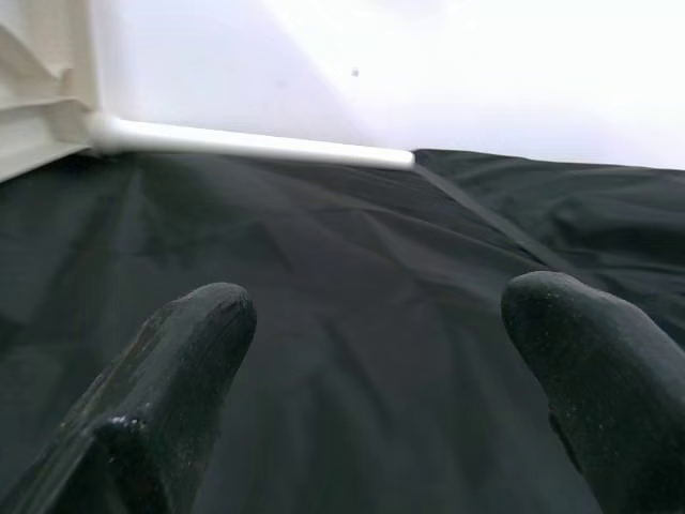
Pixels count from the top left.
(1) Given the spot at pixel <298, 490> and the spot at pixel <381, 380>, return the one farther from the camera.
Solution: the spot at pixel <381, 380>
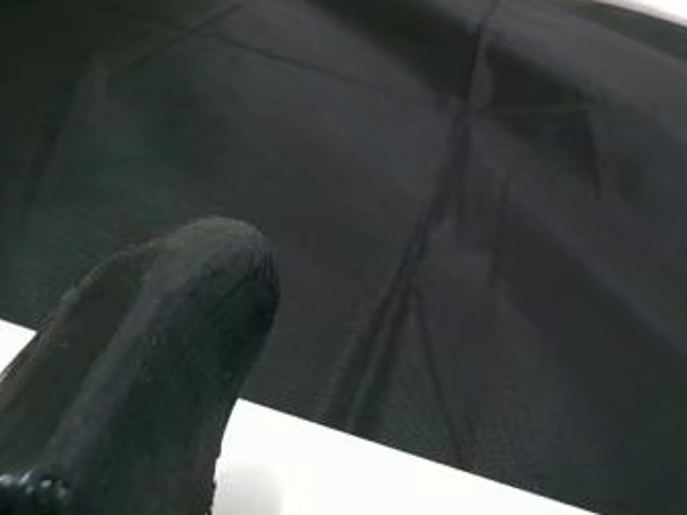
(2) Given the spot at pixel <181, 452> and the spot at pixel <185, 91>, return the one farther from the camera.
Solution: the spot at pixel <185, 91>
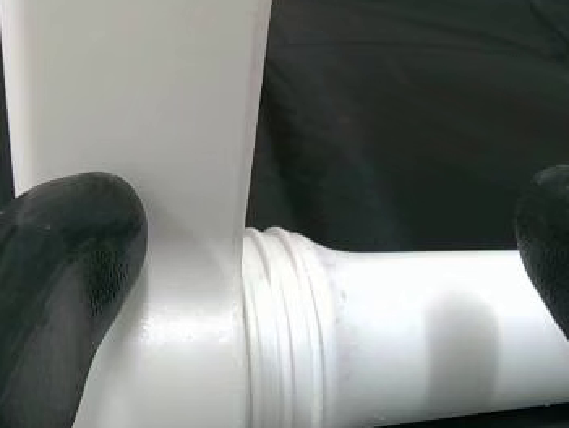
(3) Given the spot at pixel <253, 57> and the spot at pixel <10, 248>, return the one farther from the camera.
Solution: the spot at pixel <253, 57>
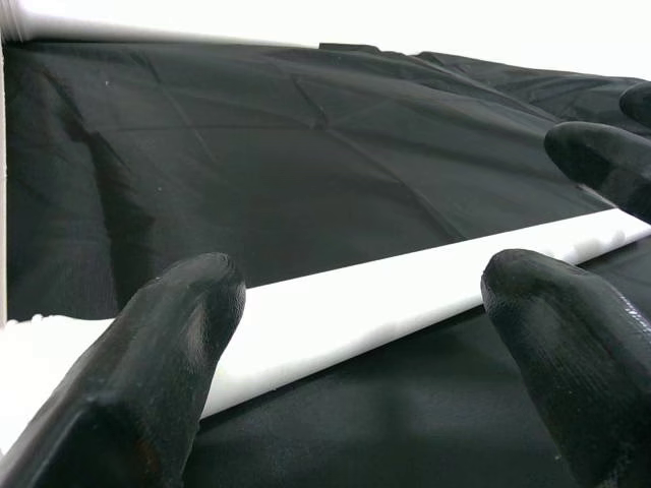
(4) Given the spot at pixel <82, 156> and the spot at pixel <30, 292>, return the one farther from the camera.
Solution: the spot at pixel <82, 156>
